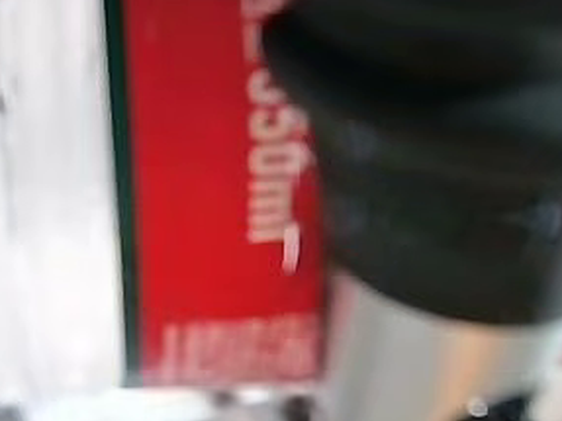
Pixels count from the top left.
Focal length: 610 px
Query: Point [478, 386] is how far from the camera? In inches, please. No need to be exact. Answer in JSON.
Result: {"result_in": 3}
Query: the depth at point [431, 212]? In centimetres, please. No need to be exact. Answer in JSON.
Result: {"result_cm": 6}
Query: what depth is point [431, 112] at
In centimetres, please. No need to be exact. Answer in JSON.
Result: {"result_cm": 6}
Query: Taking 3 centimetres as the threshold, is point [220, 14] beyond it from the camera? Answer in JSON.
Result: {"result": true}
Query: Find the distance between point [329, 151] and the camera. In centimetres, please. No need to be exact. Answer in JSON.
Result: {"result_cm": 6}
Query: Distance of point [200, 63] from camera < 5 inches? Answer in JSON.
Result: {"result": true}
